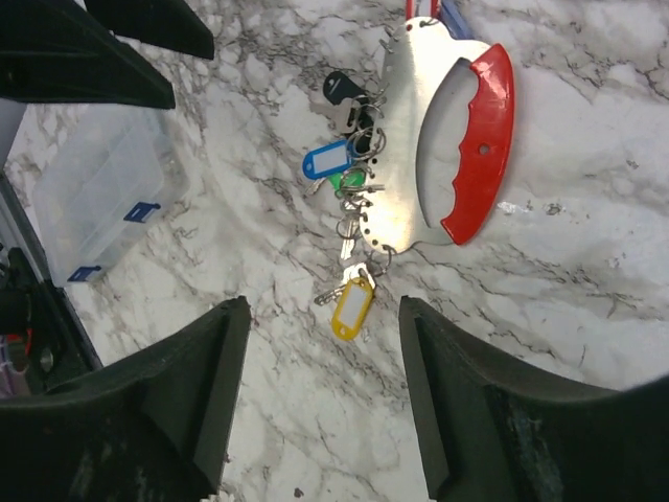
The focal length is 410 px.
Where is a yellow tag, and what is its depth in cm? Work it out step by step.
Position in the image: (359, 292)
Opposite edges: (340, 337), (364, 278)
Apparent span = sqrt((364 - 340)**2 + (337 - 278)**2) = 64 px
Actual span ~ 4.8 cm
Distance = focal length * actual span / apparent span = 410 * 4.8 / 64 = 30.8 cm
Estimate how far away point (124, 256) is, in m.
0.451
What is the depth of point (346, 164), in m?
0.296
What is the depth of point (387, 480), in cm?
28.0
